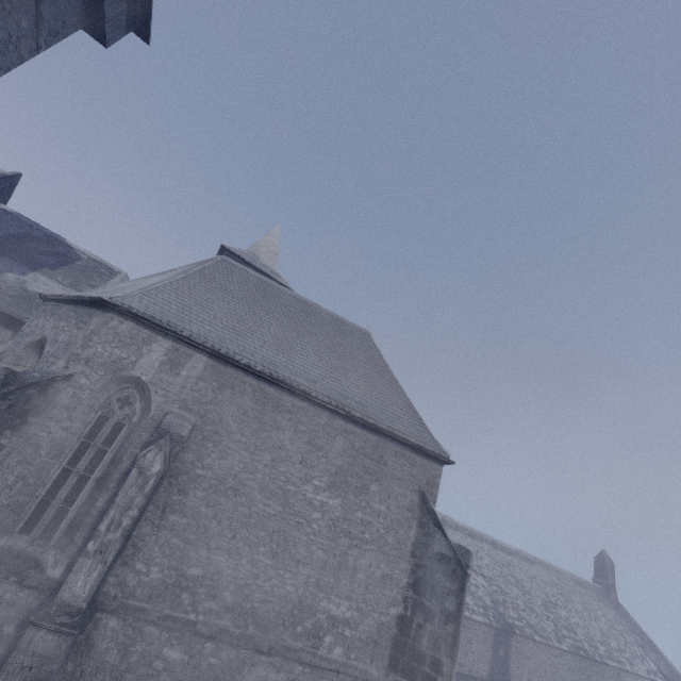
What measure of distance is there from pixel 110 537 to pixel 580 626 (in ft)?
133

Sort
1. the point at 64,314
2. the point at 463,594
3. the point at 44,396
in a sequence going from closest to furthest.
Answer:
the point at 44,396 < the point at 463,594 < the point at 64,314

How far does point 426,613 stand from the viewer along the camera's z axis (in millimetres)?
8070

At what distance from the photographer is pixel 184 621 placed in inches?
265

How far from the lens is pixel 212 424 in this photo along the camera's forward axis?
8.23m

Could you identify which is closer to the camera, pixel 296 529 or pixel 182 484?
pixel 182 484

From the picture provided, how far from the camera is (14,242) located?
44.2 ft

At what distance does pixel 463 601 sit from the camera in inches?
313

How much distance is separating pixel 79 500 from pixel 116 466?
902 mm

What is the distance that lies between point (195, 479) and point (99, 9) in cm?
1176

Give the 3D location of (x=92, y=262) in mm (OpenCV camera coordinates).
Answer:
(-11333, -3567, 15531)

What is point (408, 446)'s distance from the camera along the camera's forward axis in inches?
384

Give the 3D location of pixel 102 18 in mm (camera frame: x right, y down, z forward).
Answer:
(-6040, -8175, 8648)

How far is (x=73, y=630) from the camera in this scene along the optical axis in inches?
207

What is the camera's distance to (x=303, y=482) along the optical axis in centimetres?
851

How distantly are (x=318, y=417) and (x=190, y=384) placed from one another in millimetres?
3350

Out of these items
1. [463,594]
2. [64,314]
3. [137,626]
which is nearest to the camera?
[137,626]

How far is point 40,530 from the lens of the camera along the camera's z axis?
6734mm

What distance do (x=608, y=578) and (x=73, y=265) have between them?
58.8m

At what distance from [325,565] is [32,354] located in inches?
346

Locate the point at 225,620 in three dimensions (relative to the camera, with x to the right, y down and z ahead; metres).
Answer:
(-2.39, 5.80, 7.04)

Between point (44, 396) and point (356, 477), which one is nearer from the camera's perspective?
point (44, 396)
